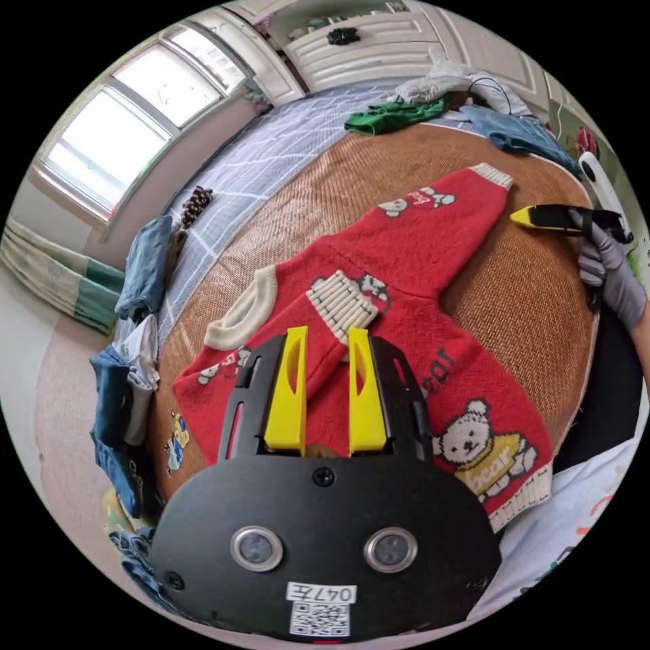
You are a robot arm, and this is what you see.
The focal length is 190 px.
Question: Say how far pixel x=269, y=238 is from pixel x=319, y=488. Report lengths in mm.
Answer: 480 millimetres

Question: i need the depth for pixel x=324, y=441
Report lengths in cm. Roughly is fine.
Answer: 22 centimetres

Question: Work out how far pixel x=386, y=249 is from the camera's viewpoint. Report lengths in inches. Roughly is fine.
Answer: 11 inches

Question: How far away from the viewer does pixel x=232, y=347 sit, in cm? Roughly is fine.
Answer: 34 centimetres

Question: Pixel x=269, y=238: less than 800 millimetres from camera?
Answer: Yep

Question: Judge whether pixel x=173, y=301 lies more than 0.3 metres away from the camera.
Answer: Yep

